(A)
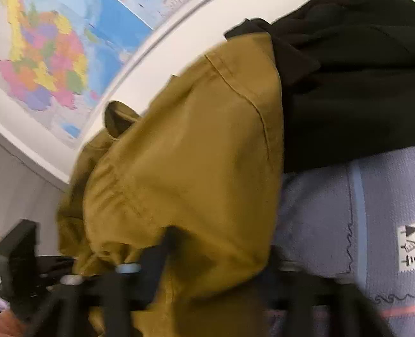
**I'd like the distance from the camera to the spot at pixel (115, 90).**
39.9 centimetres.

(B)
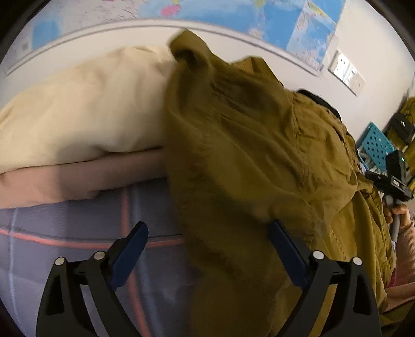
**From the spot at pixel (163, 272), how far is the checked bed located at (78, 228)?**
8.2 centimetres.

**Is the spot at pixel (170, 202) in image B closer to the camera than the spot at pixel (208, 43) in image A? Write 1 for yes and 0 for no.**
1

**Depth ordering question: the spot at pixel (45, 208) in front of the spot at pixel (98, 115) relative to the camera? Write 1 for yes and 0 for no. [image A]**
0

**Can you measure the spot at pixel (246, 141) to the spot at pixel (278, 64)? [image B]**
34.4 centimetres.

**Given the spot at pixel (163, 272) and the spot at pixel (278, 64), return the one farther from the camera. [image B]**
The spot at pixel (278, 64).

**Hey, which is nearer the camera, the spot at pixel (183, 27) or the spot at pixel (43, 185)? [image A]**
The spot at pixel (183, 27).

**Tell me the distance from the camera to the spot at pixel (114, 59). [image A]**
32.4 centimetres.

